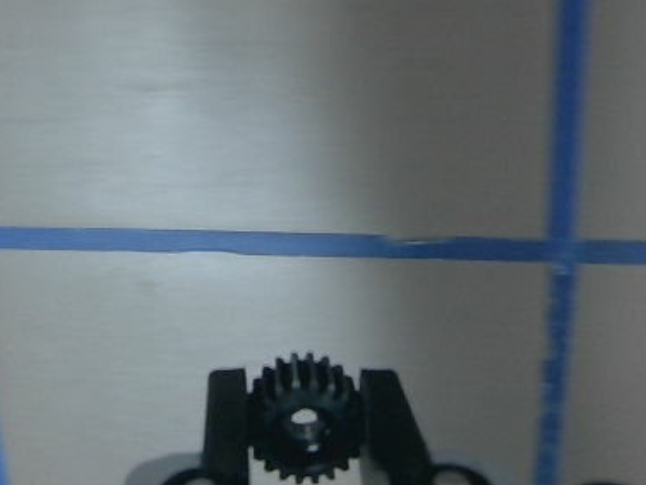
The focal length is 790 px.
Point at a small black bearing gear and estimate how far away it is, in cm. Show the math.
Pixel: (302, 403)
Endpoints: (249, 418), (362, 418)
Size in pixels = 362 - 249 = 113 px
Real size ≈ 2.0 cm
Distance from the camera = focal length * real size / size in pixels = 790 * 2.0 / 113 = 14.0 cm
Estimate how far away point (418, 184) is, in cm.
28.4
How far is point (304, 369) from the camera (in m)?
0.153
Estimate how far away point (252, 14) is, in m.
0.271
